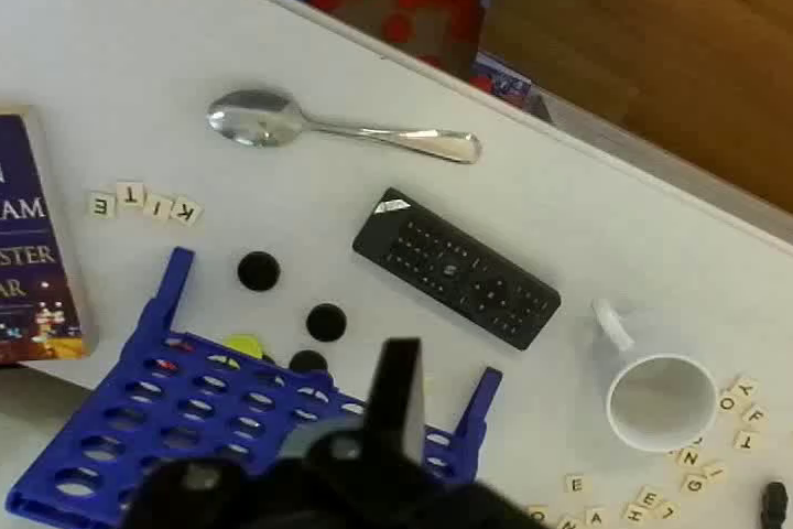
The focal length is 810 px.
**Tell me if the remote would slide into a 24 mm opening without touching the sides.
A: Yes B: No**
B: No

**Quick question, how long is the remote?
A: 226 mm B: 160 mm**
B: 160 mm

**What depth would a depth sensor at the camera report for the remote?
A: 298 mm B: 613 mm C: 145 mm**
B: 613 mm

